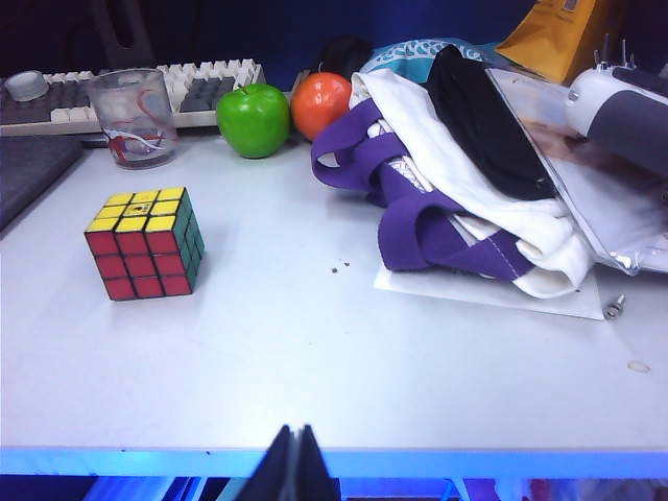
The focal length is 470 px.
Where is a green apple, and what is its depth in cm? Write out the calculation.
Position in the image: (254, 112)
Edges: (253, 84), (253, 158)
Size in pixels = 158 - 84 = 74 px
True size ≈ 7.7 cm
Distance from the camera = focal length · true size / size in pixels = 470 · 7.7 / 74 = 48.9 cm
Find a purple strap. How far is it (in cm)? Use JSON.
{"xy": [419, 239], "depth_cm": 30.4}
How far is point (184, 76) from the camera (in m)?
0.620
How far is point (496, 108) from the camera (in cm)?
41.4
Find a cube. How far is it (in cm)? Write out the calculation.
Position in the image: (144, 240)
Edges: (91, 251), (201, 238)
Size in pixels = √((201 - 91)² + (251 - 238)²) = 111 px
True size ≈ 8.0 cm
Distance from the camera = focal length · true size / size in pixels = 470 · 8.0 / 111 = 33.9 cm
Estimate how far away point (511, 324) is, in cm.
29.5
